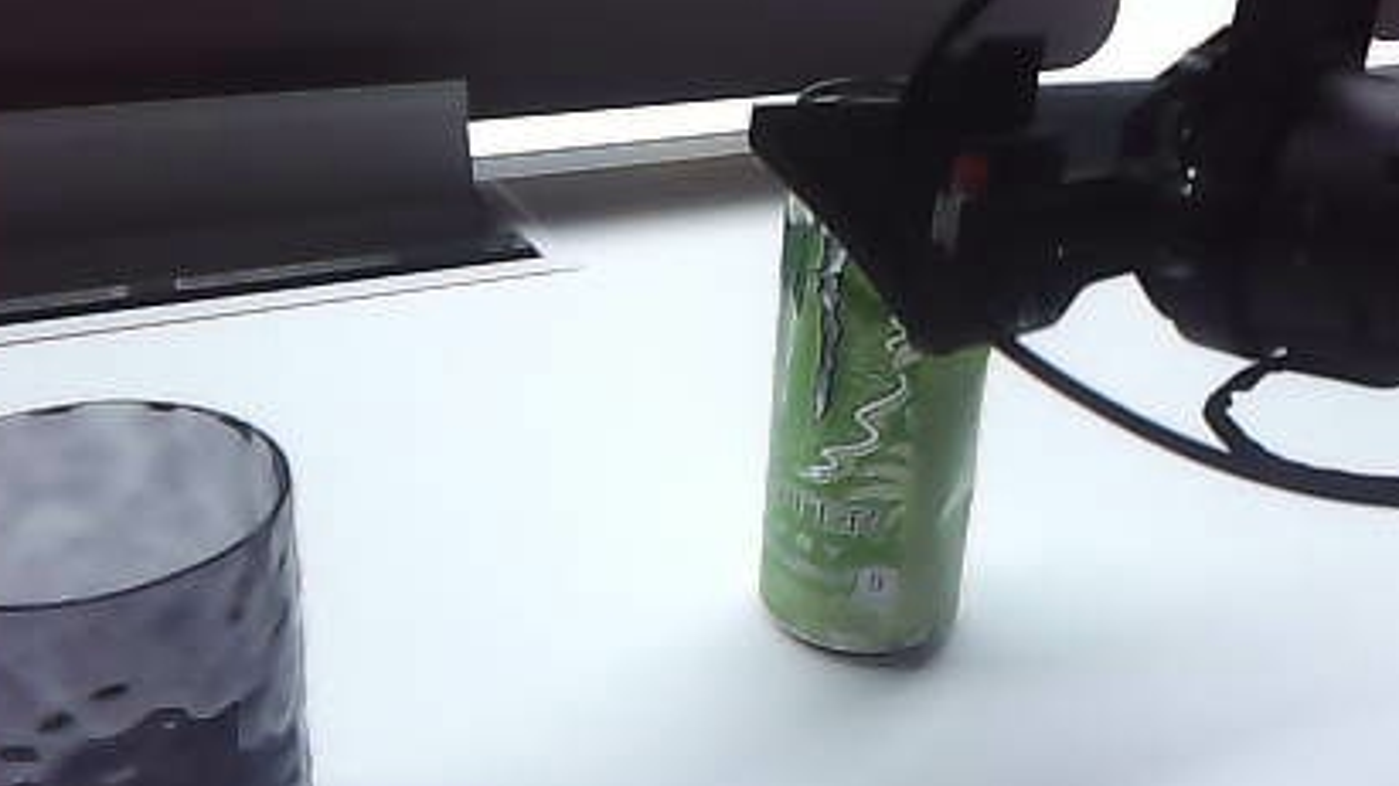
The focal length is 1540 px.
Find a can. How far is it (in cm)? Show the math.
Location: (876, 416)
Edge pixels: (773, 423), (974, 436)
Apparent size = sqrt((974 - 773)^2 + (436 - 423)^2) = 201 px
Physical size: about 5.1 cm
Distance = focal length * physical size / apparent size = 1540 * 5.1 / 201 = 39.1 cm
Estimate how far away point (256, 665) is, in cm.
28.7
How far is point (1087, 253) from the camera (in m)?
0.30
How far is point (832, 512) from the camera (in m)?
0.39
